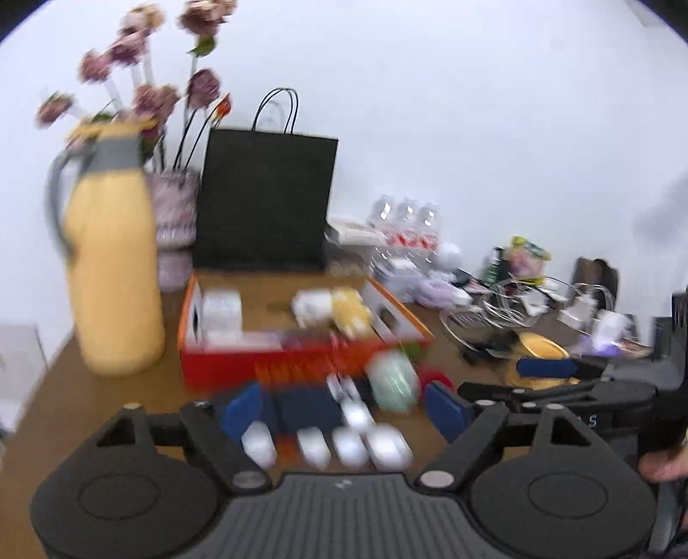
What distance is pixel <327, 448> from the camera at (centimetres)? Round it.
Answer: 31 centimetres
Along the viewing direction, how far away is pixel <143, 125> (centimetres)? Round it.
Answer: 36 centimetres
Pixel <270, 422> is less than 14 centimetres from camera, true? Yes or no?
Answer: no
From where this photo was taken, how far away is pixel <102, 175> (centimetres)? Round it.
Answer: 26 centimetres
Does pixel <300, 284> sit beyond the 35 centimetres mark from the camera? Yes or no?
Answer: yes
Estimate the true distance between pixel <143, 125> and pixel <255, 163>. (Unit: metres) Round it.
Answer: 0.22 metres
